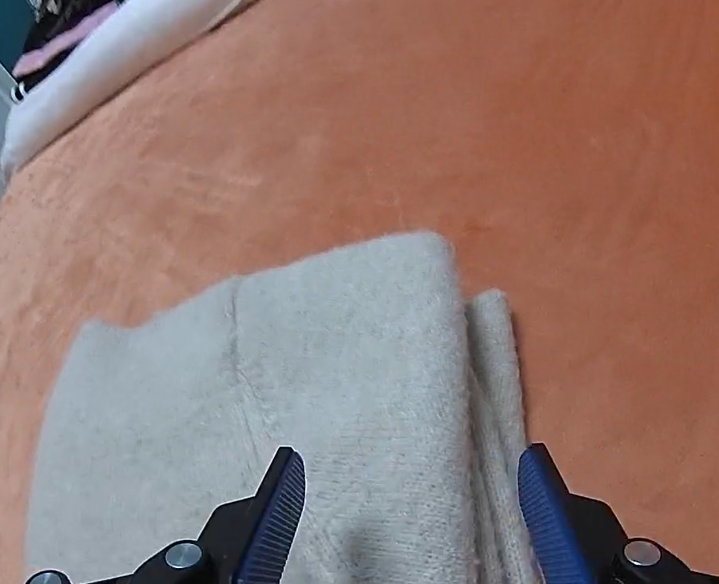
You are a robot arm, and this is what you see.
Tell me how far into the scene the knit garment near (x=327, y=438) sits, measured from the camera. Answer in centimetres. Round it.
18 centimetres
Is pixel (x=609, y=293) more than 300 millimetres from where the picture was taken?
Nope
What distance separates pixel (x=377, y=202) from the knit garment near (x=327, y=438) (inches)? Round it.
7 inches
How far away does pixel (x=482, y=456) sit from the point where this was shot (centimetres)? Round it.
18 centimetres
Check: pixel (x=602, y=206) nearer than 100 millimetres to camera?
Nope
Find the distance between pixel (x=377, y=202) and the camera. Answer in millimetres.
325 millimetres
